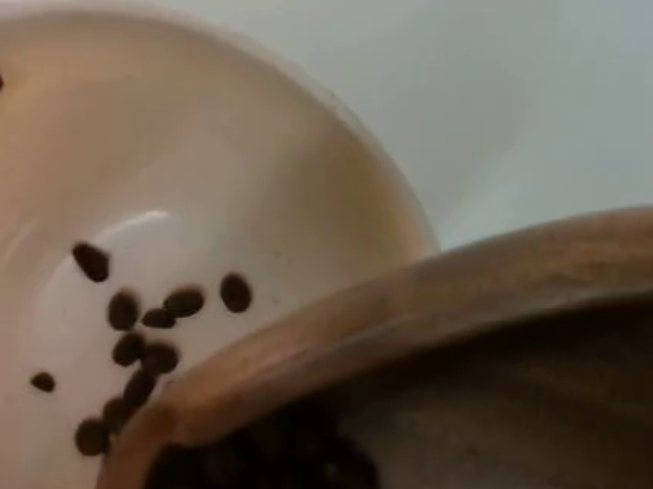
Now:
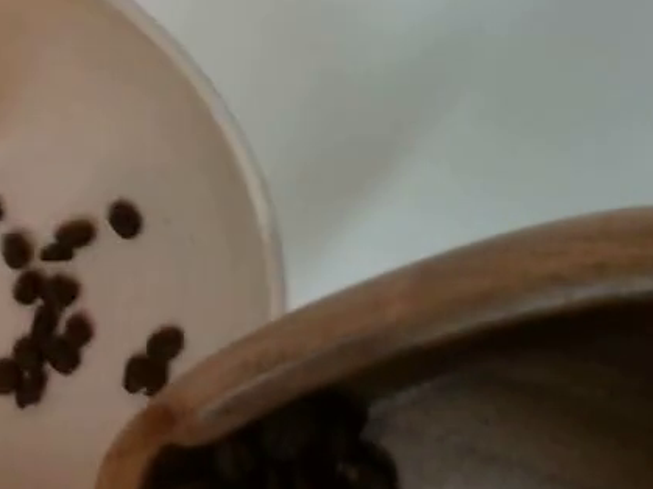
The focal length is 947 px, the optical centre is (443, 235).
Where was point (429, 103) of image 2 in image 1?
[471, 173]
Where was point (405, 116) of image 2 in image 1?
[448, 182]
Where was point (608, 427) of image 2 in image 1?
moved
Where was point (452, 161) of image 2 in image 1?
[488, 227]
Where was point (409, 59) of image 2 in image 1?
[455, 131]
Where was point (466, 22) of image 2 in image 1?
[510, 103]
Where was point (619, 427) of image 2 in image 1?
moved
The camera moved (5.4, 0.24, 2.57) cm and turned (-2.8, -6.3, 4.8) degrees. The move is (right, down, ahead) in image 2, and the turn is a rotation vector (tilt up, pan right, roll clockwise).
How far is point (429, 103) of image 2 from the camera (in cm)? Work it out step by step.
In image 1: (471, 173)
Lens distortion: small
With the camera's turn undone = (471, 173) rotated by (2.8, 6.3, -4.8) degrees = (569, 119)
Shift in x = 569 - 429 = 140 px
Pixels from centre = 569 - 443 = 126 px
Depth = (focal length · move right - pixels from centre · move ahead) / shift = (947 · 5.4 - 126 · 2.57) / 140 = (5113.8 - 323.82) / 140 = 4789.98 / 140 = 34.2 cm
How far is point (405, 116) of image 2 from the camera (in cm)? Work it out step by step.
In image 1: (448, 182)
Lens distortion: small
With the camera's turn undone = (448, 182) rotated by (2.8, 6.3, -4.8) degrees = (546, 130)
Shift in x = 546 - 405 = 141 px
Pixels from centre = 546 - 443 = 103 px
Depth = (focal length · move right - pixels from centre · move ahead) / shift = (947 · 5.4 - 103 · 2.57) / 141 = (5113.8 - 264.71) / 141 = 4849.09 / 141 = 34.4 cm
